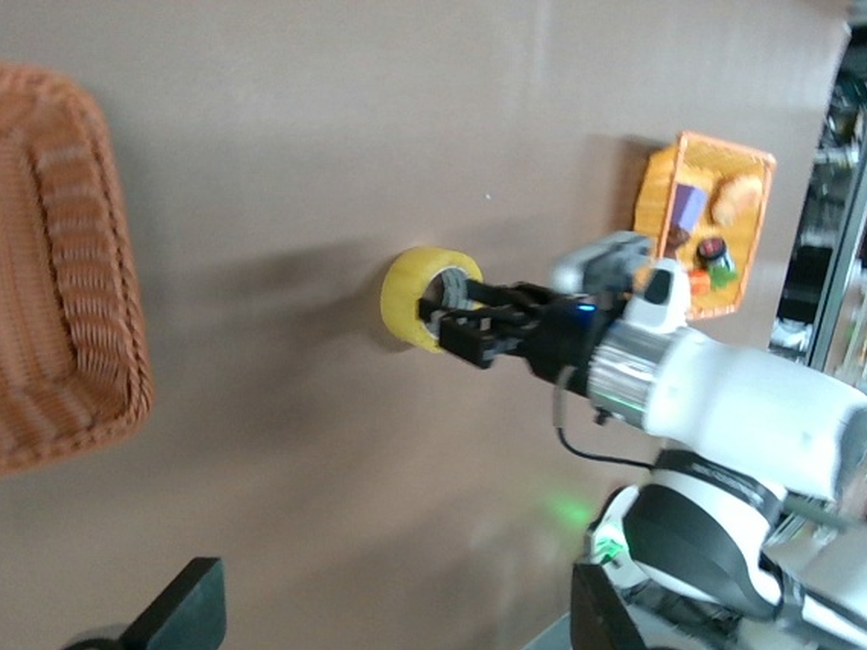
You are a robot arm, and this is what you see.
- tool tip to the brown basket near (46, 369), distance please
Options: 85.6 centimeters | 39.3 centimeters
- 39.3 centimeters
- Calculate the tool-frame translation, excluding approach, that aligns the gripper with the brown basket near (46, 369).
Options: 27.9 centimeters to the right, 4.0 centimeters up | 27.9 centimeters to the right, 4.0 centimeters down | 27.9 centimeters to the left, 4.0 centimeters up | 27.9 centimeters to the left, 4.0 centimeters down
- 27.9 centimeters to the left, 4.0 centimeters up
